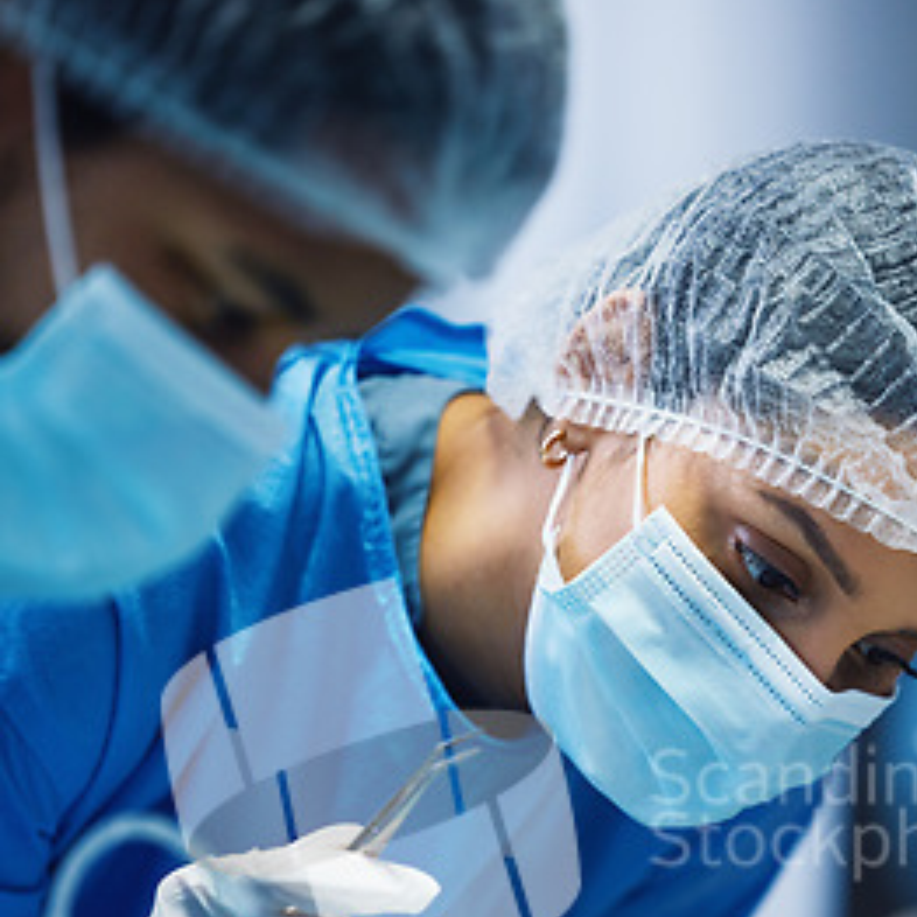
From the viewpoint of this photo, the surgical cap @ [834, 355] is 105.1 centimeters away.
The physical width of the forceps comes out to 1.0 centimeters.
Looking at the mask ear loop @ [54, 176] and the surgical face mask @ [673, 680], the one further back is the surgical face mask.
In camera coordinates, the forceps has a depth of 112.8 centimeters.
